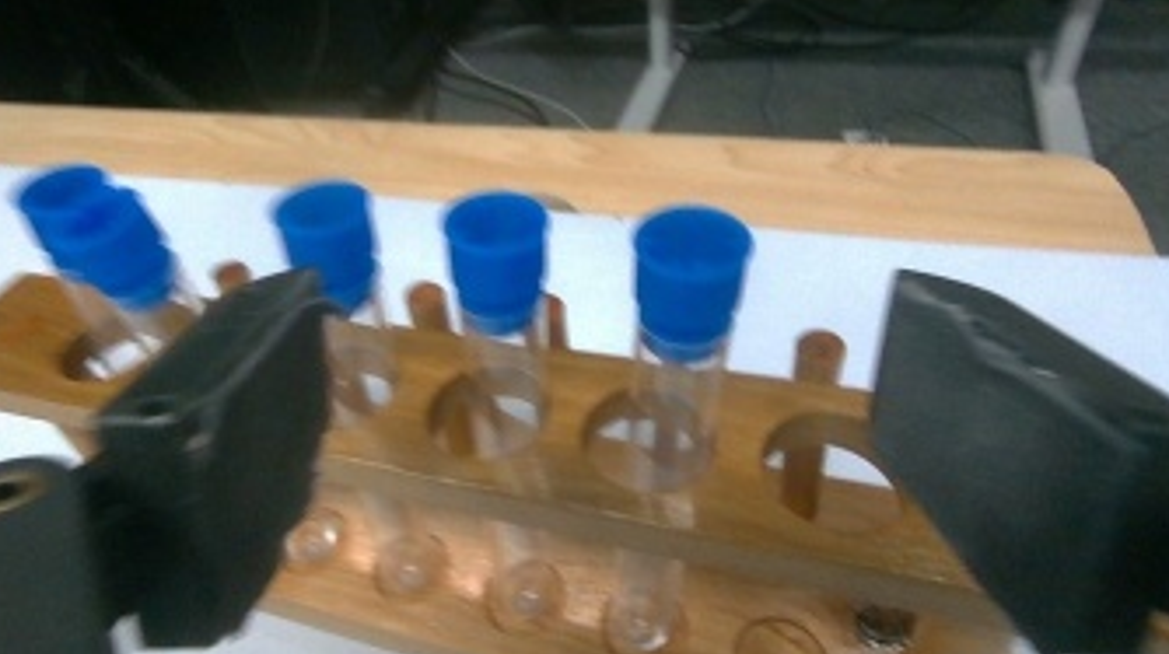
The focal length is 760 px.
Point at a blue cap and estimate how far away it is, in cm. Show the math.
Pixel: (495, 222)
Edge pixels: (497, 194), (497, 333)
Apparent size = 333 - 194 = 139 px
Real size ≈ 2.2 cm
Distance = focal length · real size / apparent size = 760 · 2.2 / 139 = 12.0 cm
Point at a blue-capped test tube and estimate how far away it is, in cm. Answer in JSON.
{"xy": [320, 215], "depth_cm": 12.6}
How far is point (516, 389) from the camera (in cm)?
13.3
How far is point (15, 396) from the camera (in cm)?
16.1
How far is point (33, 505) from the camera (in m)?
0.06
